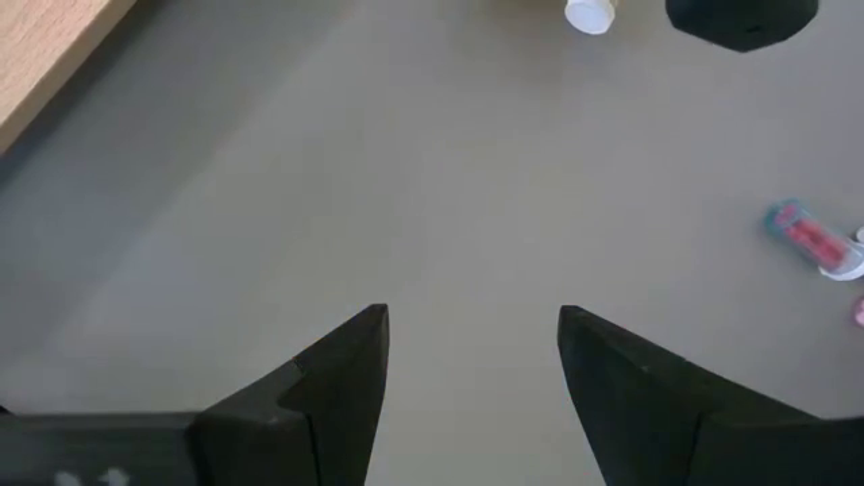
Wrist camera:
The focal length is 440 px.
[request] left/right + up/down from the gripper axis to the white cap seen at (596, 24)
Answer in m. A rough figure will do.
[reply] Right 0.08 m and up 0.09 m.
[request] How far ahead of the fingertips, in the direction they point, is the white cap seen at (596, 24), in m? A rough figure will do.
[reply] 0.17 m.
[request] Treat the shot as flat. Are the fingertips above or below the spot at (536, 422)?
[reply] Above.
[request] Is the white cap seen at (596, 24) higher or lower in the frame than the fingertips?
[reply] Higher.
